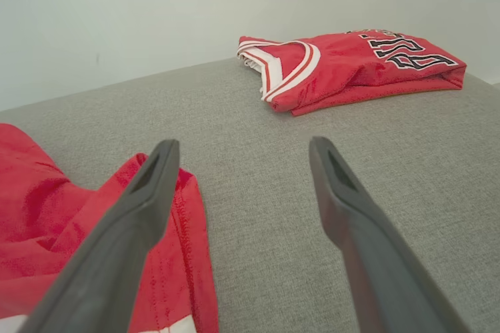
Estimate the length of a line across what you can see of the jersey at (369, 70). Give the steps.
True span ≈ 20.6 cm
Opposite edges: (261, 76), (465, 65)
Apparent span = √((465 − 261)² + (76 − 65)²) = 204 px
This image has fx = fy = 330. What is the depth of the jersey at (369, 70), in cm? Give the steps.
Distance from the camera = focal length × true span / apparent span = 330 × 20.6 / 204 = 33.3 cm
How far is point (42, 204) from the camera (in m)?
0.218
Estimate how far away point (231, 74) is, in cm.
41.7
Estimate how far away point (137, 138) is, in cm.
31.0
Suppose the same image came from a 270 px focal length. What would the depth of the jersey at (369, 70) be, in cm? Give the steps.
Distance from the camera = focal length × true span / apparent span = 270 × 20.6 / 204 = 27.3 cm
